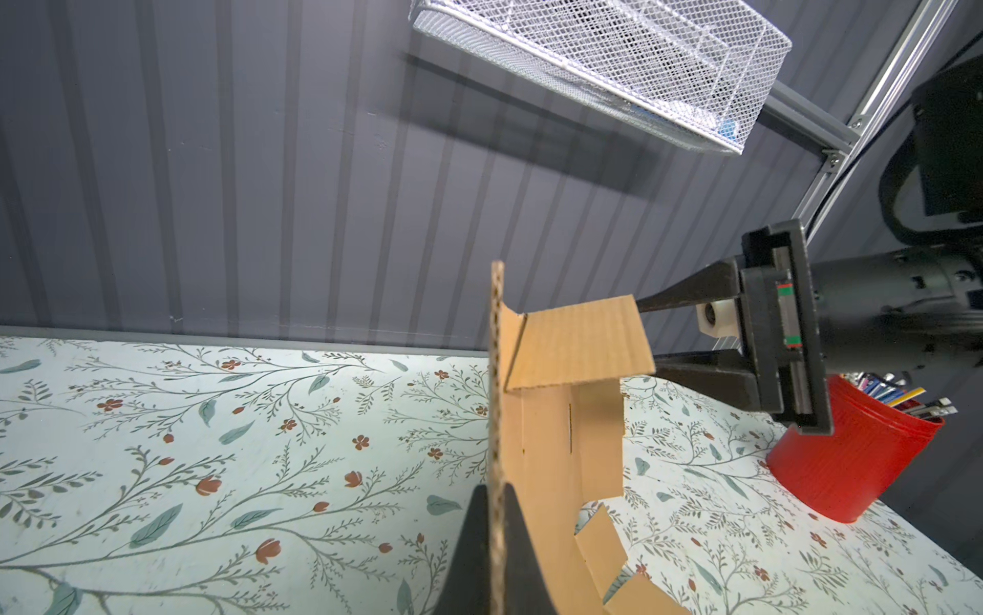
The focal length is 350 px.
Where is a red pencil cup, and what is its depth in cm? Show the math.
Position in the image: (837, 470)
Opposite edges: (804, 503), (884, 404)
Apparent size = sqrt((884 - 804)**2 + (503 - 404)**2) = 127 px
Actual size ~ 15.1 cm
Depth = focal length * actual size / apparent size = 350 * 15.1 / 127 = 41.6 cm
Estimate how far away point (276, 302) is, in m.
0.446
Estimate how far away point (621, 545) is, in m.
0.314
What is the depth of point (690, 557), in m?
0.336
